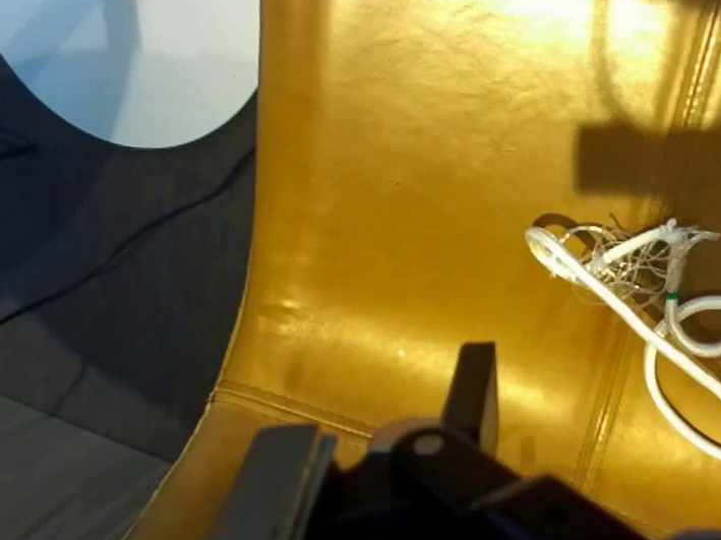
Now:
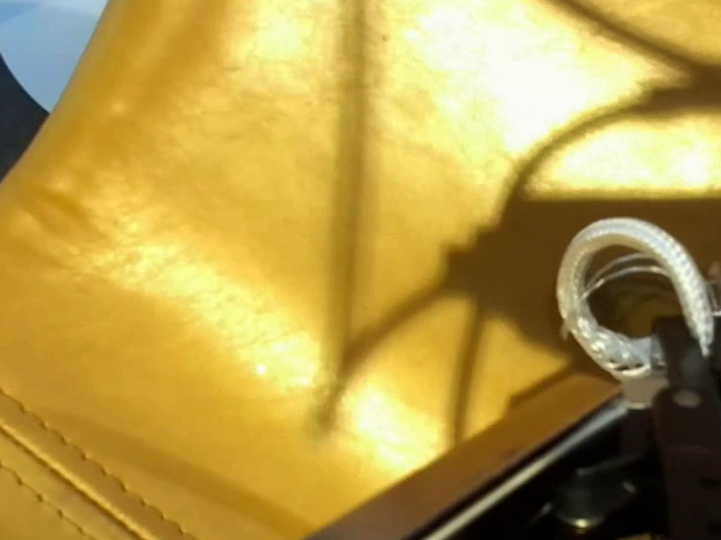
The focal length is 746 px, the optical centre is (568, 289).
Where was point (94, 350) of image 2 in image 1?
[324, 369]
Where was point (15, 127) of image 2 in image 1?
[89, 161]
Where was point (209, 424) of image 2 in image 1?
[389, 385]
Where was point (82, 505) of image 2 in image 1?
[352, 436]
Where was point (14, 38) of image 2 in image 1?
[50, 87]
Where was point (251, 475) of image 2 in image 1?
[417, 401]
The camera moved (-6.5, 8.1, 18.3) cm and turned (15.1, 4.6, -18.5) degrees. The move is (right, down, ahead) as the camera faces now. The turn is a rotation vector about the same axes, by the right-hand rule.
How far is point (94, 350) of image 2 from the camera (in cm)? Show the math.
In image 1: (324, 369)
Lens distortion: small
Without the rotation = (324, 369) rotated by (-15.1, -4.6, 18.5) degrees = (195, 479)
Disparity in y = 479 − 350 = 129 px
Pixels from centre = 479 − 289 = 190 px
Depth = (focal length × move down − pixels from centre × move ahead) / disparity = (746 × 8.1 − 190 × 18.3) / 129 = (6042.6 − 3477) / 129 = 2565.6 / 129 = 19.9 cm
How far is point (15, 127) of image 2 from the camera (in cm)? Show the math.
In image 1: (89, 161)
Lens distortion: small
Without the rotation = (89, 161) rotated by (-15.1, -4.6, 18.5) degrees = (57, 197)
Disparity in y = 197 − 127 = 70 px
Pixels from centre = 197 − 289 = -92 px
Depth = (focal length × move down − pixels from centre × move ahead) / disparity = (746 × 8.1 − (-92) × 18.3) / 70 = (6042.6 − (-1683.6)) / 70 = 7726.2 / 70 = 110.4 cm
